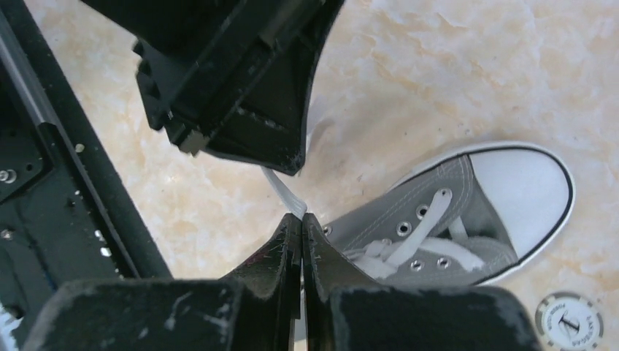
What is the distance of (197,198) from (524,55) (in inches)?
11.23

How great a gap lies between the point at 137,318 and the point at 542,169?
22.4cm

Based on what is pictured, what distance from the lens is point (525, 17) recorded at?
24.1 cm

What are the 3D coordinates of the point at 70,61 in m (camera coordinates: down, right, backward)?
(-0.116, -0.238, -0.310)

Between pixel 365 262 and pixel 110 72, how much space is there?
11.64 inches

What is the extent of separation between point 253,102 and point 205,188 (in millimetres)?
151

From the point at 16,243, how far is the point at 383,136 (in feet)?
1.134

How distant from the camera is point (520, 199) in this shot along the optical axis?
0.188 metres

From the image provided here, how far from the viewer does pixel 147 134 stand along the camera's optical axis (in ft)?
0.941

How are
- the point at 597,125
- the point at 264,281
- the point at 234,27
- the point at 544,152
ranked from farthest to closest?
the point at 597,125 > the point at 544,152 > the point at 234,27 > the point at 264,281

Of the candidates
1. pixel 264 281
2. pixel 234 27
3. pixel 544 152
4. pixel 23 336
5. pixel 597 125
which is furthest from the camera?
pixel 23 336

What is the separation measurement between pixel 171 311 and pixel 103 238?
0.308m

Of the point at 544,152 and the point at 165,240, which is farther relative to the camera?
the point at 165,240

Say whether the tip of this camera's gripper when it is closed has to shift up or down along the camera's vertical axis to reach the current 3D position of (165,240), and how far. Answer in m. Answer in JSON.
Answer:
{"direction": "down", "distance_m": 0.034}

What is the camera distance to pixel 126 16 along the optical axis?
0.316ft

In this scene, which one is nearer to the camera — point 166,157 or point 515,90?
point 515,90

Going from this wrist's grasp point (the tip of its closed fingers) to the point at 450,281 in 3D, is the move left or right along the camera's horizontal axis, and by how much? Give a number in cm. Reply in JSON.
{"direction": "right", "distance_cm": 9.3}

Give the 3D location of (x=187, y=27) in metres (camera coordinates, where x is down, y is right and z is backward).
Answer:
(-0.048, -0.039, -0.101)

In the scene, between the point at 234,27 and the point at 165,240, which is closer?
the point at 234,27

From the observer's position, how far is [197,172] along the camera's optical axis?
0.274 metres

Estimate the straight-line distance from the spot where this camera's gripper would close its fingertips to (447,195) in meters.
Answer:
0.097

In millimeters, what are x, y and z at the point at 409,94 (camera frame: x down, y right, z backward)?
(-66, 80, -250)

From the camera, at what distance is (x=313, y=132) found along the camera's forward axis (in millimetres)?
260

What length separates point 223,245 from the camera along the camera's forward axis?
0.263 meters

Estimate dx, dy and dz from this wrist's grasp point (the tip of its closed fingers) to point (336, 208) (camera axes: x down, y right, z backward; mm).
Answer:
(4, 25, -101)

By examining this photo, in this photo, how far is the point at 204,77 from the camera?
0.100 m

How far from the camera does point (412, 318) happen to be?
3.1cm
